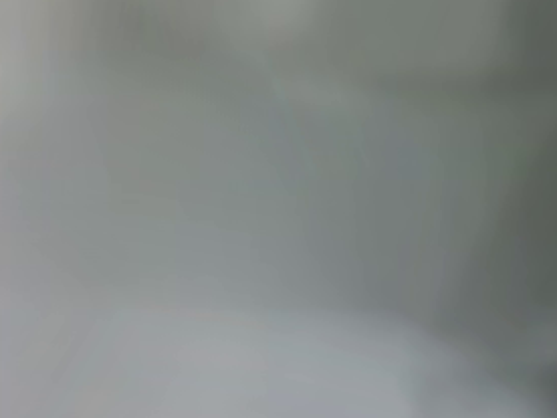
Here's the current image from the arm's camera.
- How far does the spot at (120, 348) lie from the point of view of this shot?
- I'd estimate 14.9 cm.
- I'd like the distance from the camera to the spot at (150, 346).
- It's about 14.9 cm away.
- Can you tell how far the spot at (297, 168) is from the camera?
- 13.8 cm or so.
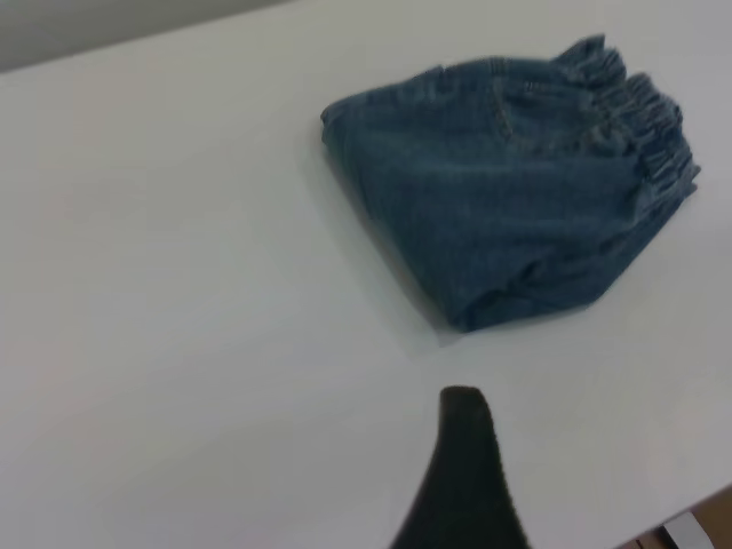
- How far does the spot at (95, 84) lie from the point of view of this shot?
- I'd estimate 65.6 cm.
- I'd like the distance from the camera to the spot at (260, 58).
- It's about 68.7 cm away.
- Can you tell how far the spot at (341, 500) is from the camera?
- 45.0 cm or so.
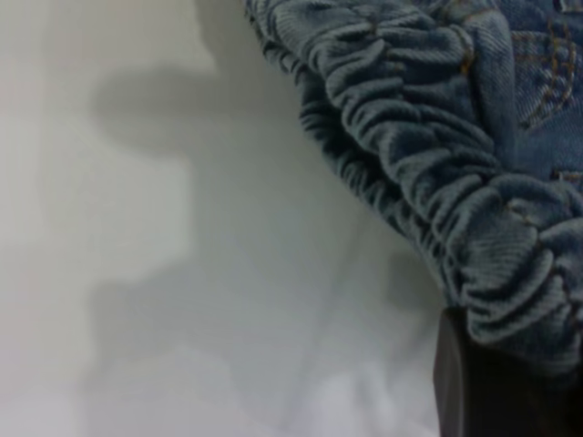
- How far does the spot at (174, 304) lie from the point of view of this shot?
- I'd estimate 24.3 cm.
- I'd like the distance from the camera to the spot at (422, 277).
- It's about 26.0 cm away.
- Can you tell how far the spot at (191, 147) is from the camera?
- 23.4 cm or so.
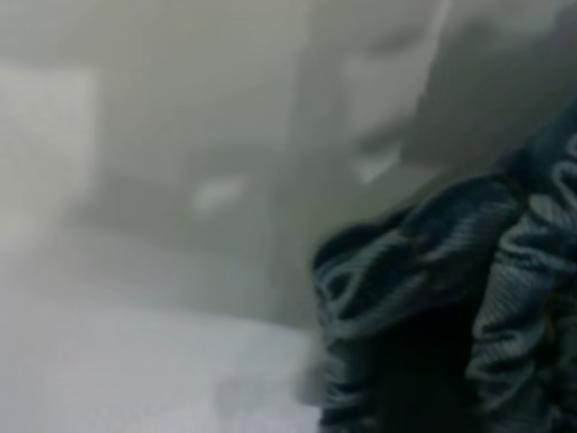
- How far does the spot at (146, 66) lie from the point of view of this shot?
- I'd estimate 12.4 cm.
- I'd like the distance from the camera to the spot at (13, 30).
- It's about 11.4 cm away.
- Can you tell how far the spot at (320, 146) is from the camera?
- 14.1 cm or so.
